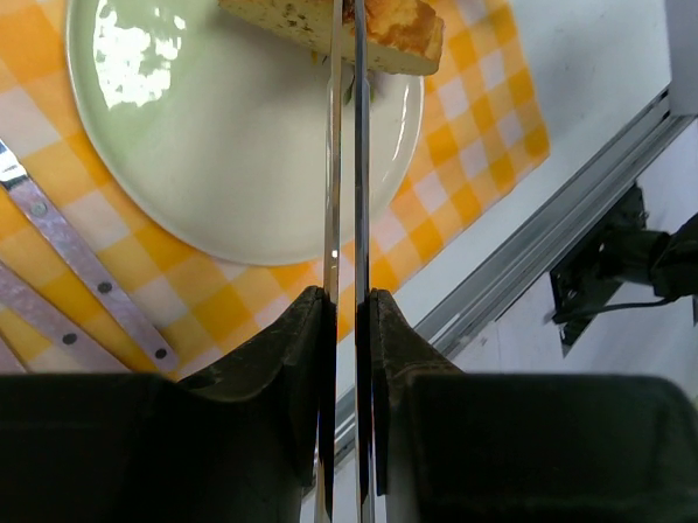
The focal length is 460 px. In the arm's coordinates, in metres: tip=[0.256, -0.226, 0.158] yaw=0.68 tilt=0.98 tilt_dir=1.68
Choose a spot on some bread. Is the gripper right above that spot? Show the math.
Bread: at (397, 27)
Where the gripper would land: (212, 257)
Offset right in the picture ≈ 0.056 m
Offset up in the picture ≈ 0.108 m
Picture right, in the arm's axes = (cos(yaw), sin(yaw)) = (cos(0.68), sin(0.68)) = (0.778, 0.629)
Picture up, in the arm's axes = (-sin(yaw), cos(yaw)) = (-0.629, 0.778)
Move = offset right × picture right + offset up × picture up = 0.056 × (0.778, 0.629) + 0.108 × (-0.629, 0.778) = (-0.024, 0.119) m
Goal = tip + move = (0.256, -0.226) + (-0.024, 0.119) = (0.232, -0.107) m
Distance to move = √((-0.024)² + 0.119²) = 0.121 m
Lined up (within 0.02 m)? 0.121 ≥ 0.02, so no
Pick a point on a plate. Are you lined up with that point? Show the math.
Plate: at (210, 138)
Where the gripper would land: (212, 257)
Offset right in the picture ≈ 0.002 m
Offset up in the picture ≈ 0.064 m
Picture right, in the arm's axes = (cos(yaw), sin(yaw)) = (cos(0.68), sin(0.68)) = (0.778, 0.629)
Picture up, in the arm's axes = (-sin(yaw), cos(yaw)) = (-0.629, 0.778)
Move = offset right × picture right + offset up × picture up = 0.002 × (0.778, 0.629) + 0.064 × (-0.629, 0.778) = (-0.039, 0.051) m
Goal = tip + move = (0.256, -0.226) + (-0.039, 0.051) = (0.217, -0.175) m
Distance to move = √((-0.039)² + 0.051²) = 0.064 m
Lined up (within 0.02 m)? 0.064 ≥ 0.02, so no
